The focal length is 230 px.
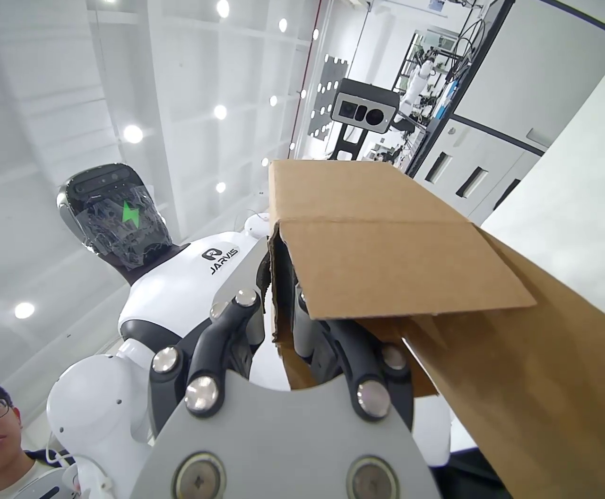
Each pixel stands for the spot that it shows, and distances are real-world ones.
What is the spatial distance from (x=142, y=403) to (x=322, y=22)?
736.0 cm

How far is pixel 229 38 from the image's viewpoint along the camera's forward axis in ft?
11.735

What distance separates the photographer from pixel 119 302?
3794 mm

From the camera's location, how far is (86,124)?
2576 millimetres

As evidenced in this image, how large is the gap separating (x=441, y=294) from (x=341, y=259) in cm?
3.4

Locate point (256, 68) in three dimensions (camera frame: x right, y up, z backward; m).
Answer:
(-0.722, 3.440, -4.304)

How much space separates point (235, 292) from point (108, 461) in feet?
1.126

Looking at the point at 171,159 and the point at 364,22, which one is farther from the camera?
the point at 364,22

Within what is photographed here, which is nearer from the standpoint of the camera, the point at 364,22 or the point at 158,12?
the point at 158,12

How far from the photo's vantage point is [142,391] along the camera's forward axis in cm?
32.1

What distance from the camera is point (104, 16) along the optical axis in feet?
7.361

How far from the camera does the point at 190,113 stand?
3.557 meters

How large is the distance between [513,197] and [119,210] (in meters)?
0.919

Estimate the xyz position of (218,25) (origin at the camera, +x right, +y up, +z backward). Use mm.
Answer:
(-1174, 3413, -3318)

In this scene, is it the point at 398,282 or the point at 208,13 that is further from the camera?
the point at 208,13

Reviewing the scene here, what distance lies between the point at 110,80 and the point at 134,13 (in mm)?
871

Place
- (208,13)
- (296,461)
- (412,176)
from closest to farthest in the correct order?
1. (296,461)
2. (412,176)
3. (208,13)

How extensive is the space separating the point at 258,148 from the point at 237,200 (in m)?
1.321

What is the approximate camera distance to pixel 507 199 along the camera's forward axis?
0.563 m

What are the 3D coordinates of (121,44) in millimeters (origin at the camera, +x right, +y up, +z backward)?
(-2081, 2423, -2508)

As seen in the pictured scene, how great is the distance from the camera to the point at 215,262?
398mm

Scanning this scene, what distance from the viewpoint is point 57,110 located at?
89.82 inches

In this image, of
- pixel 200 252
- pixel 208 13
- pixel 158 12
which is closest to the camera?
pixel 200 252
